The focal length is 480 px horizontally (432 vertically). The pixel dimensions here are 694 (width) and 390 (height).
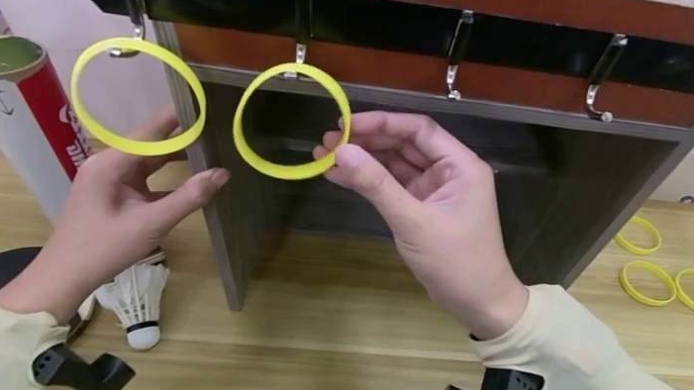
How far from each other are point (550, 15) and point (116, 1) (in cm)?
20.9

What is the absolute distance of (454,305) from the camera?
24.2 cm

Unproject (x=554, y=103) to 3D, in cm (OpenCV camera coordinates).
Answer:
(12.1, -6.0, 26.5)

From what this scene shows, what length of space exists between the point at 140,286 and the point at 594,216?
0.413 meters

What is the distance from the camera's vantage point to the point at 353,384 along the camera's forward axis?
1.509ft

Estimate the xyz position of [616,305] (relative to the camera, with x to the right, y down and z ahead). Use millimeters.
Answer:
(322, 147, 537)

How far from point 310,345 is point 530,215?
0.923 ft

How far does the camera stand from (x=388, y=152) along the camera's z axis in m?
0.288

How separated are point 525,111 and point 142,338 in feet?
1.335

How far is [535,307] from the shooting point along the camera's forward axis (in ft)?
0.794

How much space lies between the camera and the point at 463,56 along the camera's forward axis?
245 millimetres

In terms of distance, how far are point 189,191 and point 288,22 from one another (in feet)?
0.465

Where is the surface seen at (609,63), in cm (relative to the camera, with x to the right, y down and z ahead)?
(13.8, -7.7, 23.5)

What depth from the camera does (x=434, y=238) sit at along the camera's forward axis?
23.6 centimetres

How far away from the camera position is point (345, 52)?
263 mm

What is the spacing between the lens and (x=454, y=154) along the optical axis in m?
0.252

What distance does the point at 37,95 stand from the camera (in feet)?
1.434
